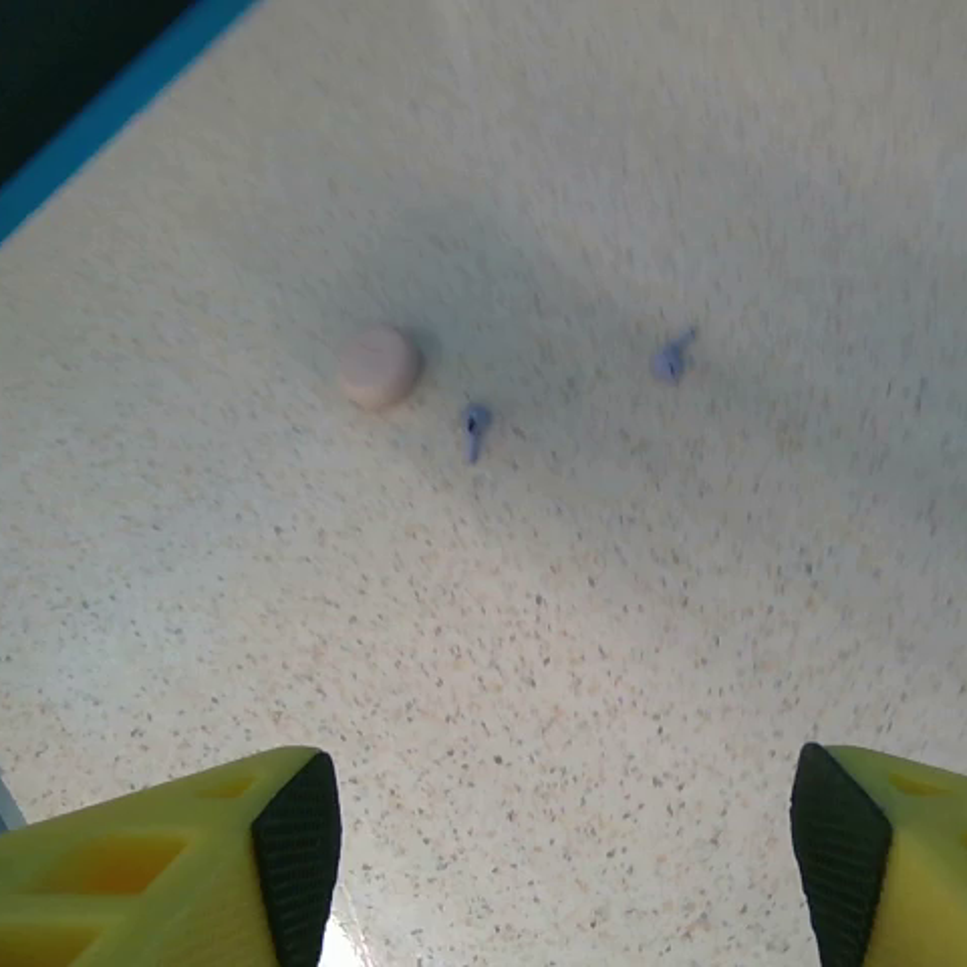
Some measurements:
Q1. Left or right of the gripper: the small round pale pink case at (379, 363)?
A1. left

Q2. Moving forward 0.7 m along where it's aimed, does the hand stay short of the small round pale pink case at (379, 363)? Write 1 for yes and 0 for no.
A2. 0

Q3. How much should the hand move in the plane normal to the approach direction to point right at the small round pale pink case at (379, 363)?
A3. left 0.098 m, then down 0.056 m

